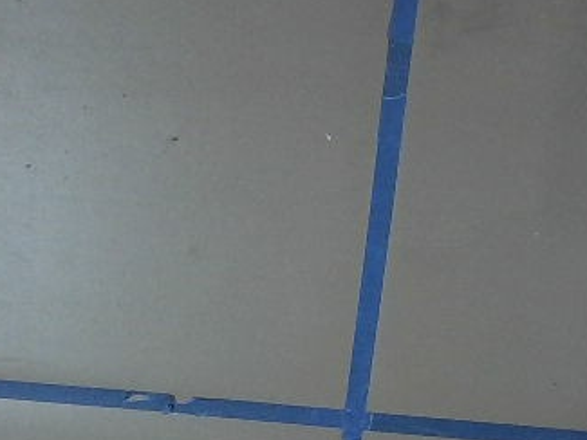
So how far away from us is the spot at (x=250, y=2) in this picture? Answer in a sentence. I'd say 35.3 centimetres.
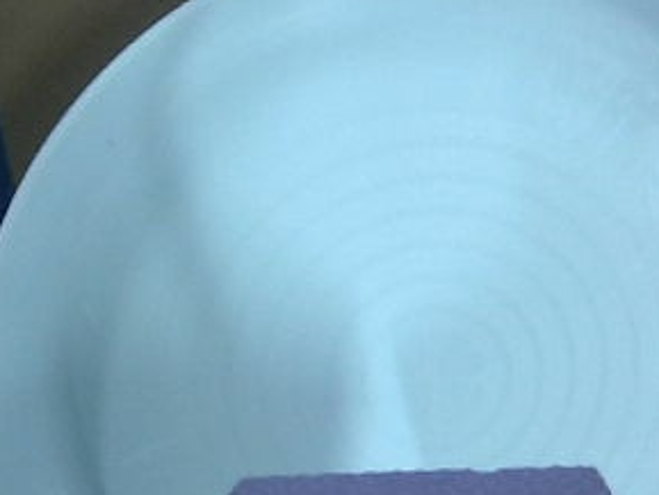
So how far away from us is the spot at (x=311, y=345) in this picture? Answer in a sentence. I'd say 23.4 centimetres.
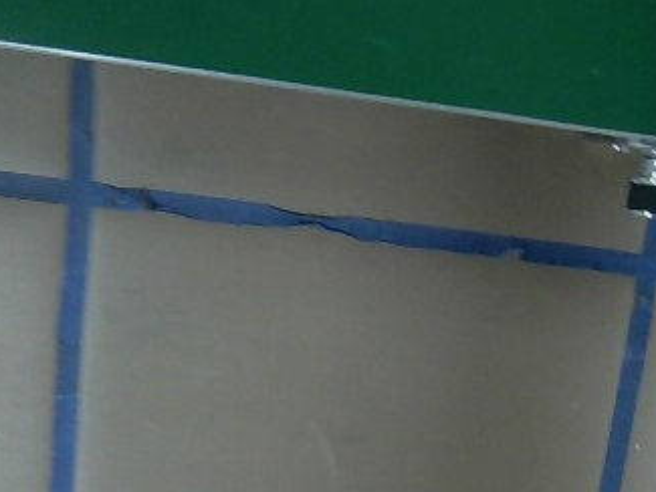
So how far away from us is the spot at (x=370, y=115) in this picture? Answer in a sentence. I'd say 38.4 centimetres.
